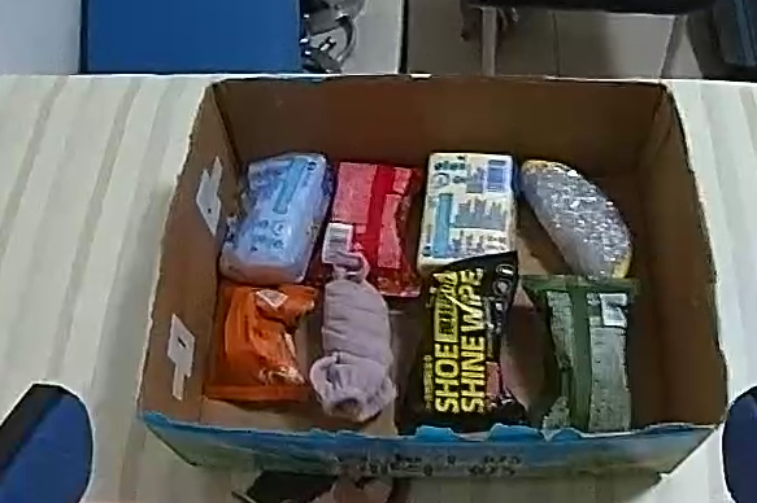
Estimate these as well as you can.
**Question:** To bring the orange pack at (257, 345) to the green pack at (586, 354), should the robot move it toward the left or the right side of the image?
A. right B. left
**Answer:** A.

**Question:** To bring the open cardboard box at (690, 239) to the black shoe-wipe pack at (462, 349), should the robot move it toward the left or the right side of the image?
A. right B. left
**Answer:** B.

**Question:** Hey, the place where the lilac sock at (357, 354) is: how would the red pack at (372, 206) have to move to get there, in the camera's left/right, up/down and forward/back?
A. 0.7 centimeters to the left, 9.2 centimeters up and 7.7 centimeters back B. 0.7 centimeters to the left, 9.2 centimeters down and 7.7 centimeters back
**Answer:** B.

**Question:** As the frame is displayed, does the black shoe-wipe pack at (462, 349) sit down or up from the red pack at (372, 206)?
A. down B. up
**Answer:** A.

